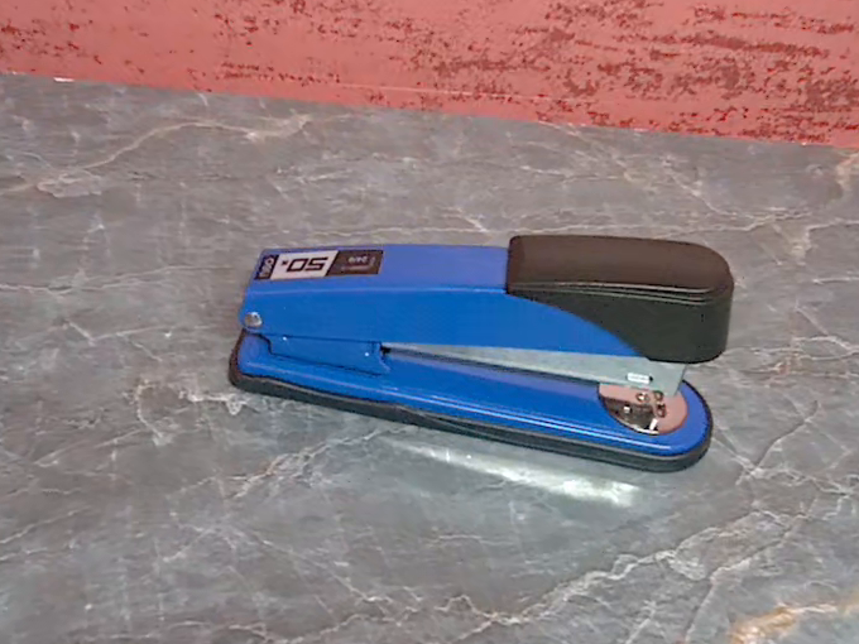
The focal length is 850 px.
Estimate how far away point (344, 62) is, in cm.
43.3
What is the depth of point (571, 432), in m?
0.268
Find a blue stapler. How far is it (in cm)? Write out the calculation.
Position in the image: (541, 340)
Opposite edges: (247, 286), (703, 362)
Size in pixels = sqrt((703 - 247)^2 + (362 - 286)^2) = 462 px
True size: about 13.9 cm
Depth = focal length * true size / size in pixels = 850 * 13.9 / 462 = 25.6 cm
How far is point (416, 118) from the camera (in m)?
0.418
